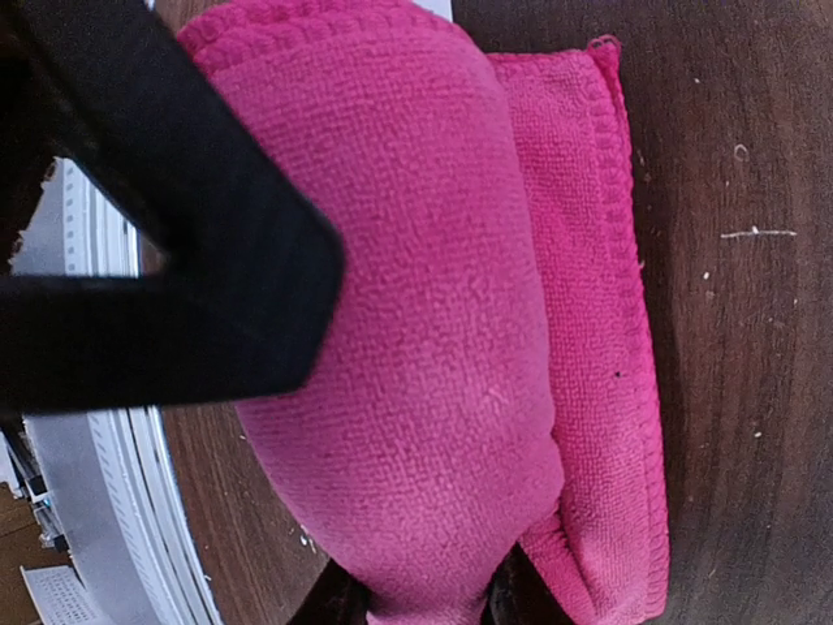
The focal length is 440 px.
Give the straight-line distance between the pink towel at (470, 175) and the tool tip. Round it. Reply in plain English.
Straight-line range from the fingertips to the pink towel at (470, 175): 3 inches.
